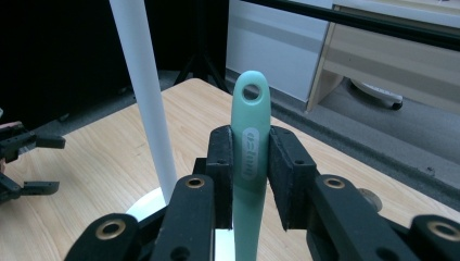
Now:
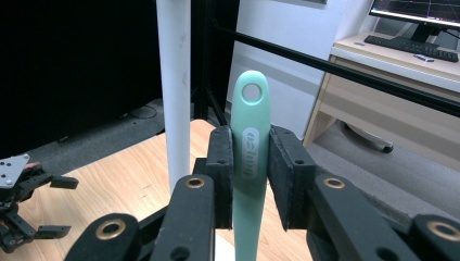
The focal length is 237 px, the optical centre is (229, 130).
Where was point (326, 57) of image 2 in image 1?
[329, 7]
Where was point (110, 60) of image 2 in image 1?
[99, 31]
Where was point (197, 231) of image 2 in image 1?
on the gripper
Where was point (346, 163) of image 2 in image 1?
[353, 123]
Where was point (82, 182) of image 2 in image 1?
[74, 144]
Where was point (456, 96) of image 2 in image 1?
out of view
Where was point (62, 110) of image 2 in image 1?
[57, 87]
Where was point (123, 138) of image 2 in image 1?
hidden
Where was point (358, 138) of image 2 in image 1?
[365, 97]
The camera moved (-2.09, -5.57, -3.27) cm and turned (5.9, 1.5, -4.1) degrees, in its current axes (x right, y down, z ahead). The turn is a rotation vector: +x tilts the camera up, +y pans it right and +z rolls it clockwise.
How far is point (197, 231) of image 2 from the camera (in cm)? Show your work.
Match in image 1: it moves with the camera, so can't triangulate
Estimated depth ≈ 5.2 cm
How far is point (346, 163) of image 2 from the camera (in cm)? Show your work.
Match in image 1: (353, 123)
Lens distortion: small
Without the rotation = (353, 123) rotated by (-5.9, -1.5, 4.1) degrees = (345, 156)
Shift in y = 156 - 163 = -7 px, too small to triangulate
Estimated depth ≈ 156.8 cm
